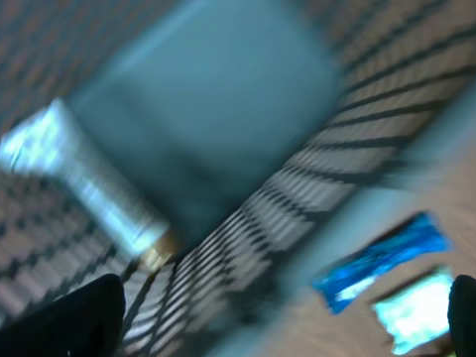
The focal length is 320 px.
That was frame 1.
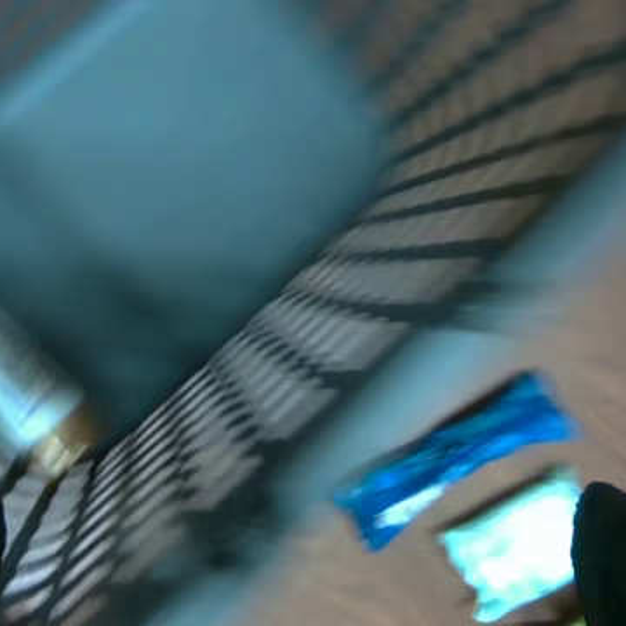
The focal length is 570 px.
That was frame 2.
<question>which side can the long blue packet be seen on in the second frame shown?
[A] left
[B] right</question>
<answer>B</answer>
